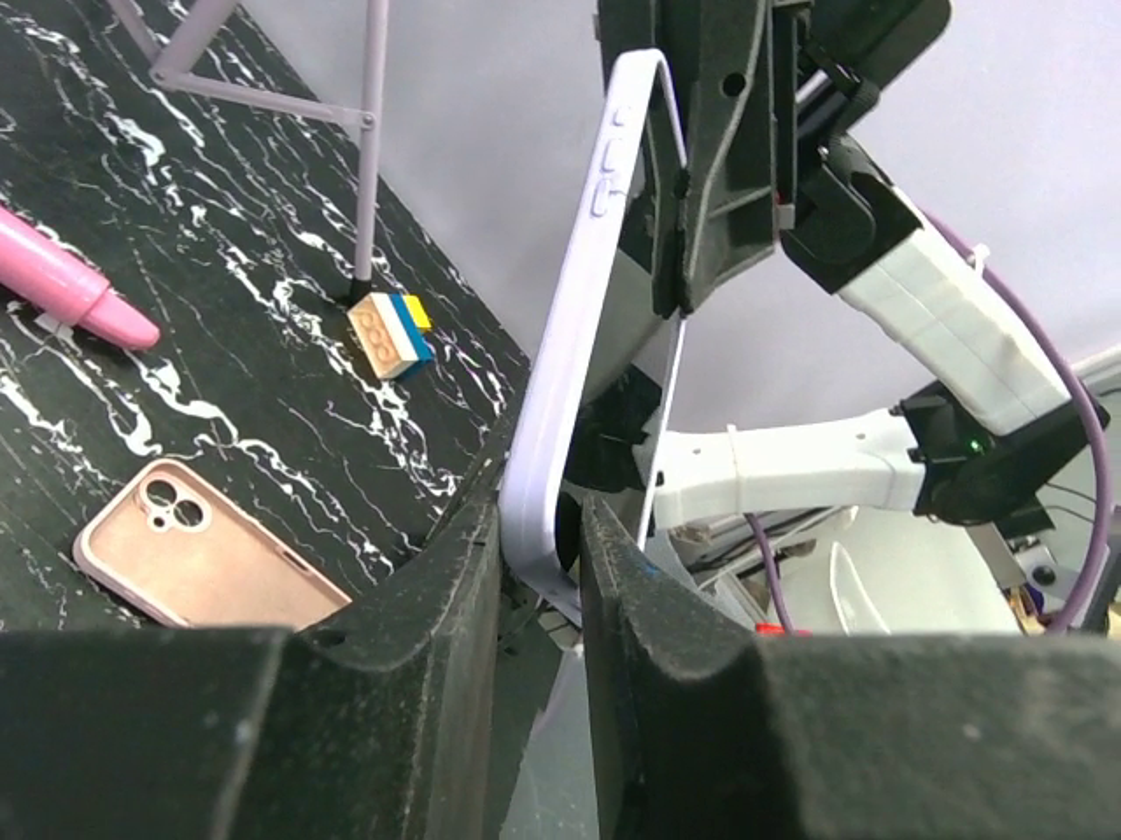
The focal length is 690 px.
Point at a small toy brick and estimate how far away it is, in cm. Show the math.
Position in the image: (387, 322)
Endpoints: (375, 292), (413, 369)
Apparent size = sqrt((413 - 375)**2 + (369 - 292)**2) = 86 px
Actual size ~ 7.1 cm
Depth = focal length * actual size / apparent size = 690 * 7.1 / 86 = 57.0 cm
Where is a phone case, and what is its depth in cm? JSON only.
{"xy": [172, 546], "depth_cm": 35.9}
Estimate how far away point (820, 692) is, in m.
0.032
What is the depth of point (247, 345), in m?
0.470
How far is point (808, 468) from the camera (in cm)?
49.4
